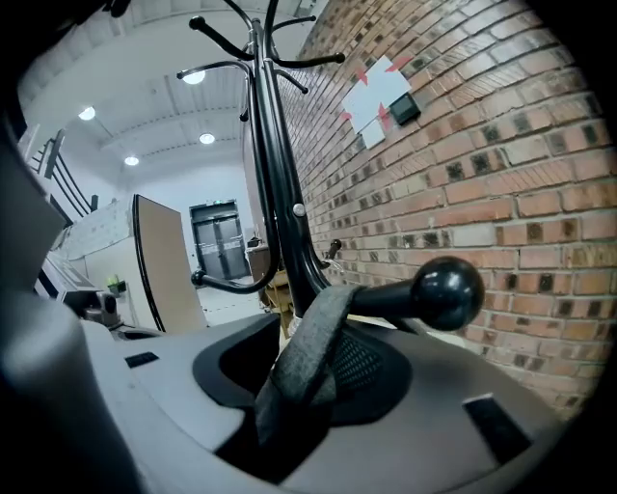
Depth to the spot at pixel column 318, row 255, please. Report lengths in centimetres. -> 106.5
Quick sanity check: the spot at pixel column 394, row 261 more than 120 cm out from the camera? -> No.
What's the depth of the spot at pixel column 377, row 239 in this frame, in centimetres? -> 56.8
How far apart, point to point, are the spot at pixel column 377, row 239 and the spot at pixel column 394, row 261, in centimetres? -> 11.4
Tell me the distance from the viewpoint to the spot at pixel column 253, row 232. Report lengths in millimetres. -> 4727
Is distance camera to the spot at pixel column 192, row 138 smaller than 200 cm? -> No.
